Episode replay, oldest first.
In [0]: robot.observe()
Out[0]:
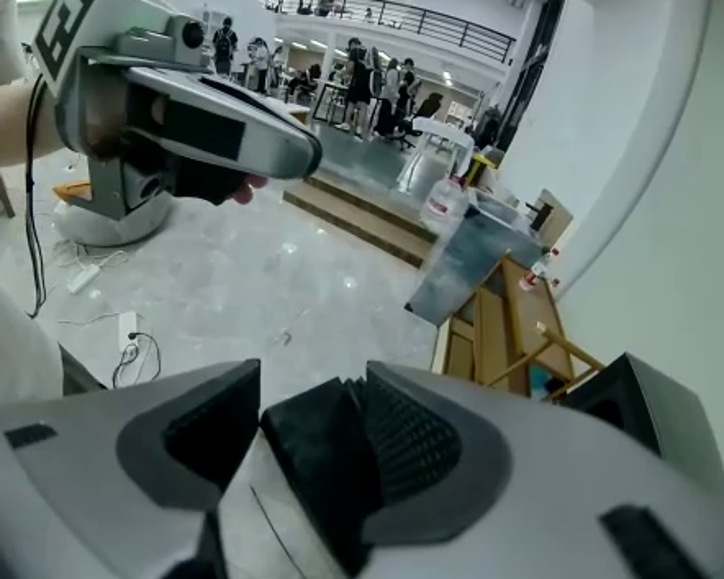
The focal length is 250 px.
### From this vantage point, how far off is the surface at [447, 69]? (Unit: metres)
4.96

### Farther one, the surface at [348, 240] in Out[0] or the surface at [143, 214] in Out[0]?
surface at [348, 240] in Out[0]

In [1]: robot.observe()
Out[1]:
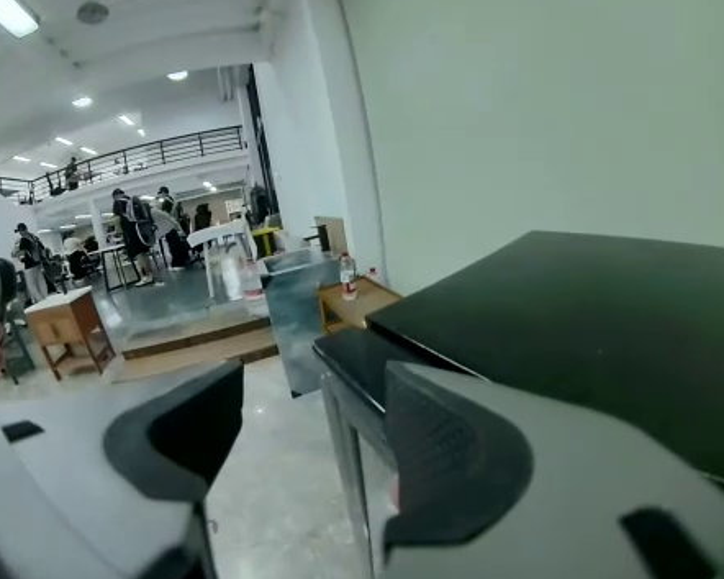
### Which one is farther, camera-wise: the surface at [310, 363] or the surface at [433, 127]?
surface at [310, 363]

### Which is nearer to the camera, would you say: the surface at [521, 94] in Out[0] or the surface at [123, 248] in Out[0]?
surface at [123, 248] in Out[0]

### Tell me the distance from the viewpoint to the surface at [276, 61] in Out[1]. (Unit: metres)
1.59

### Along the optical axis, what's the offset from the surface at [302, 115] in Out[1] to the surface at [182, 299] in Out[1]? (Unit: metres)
1.26

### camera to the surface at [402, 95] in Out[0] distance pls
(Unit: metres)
4.32

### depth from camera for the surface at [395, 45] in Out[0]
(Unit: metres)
4.90

